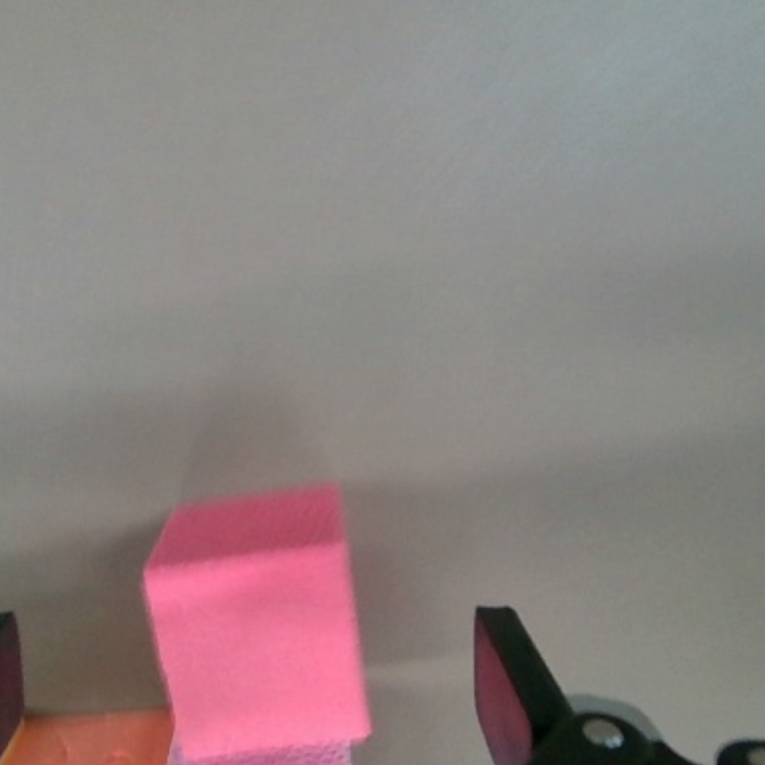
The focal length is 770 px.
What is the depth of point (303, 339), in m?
0.265
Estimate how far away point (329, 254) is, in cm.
26.2
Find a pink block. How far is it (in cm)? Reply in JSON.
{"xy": [248, 580], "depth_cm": 21.5}
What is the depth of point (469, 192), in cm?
26.0
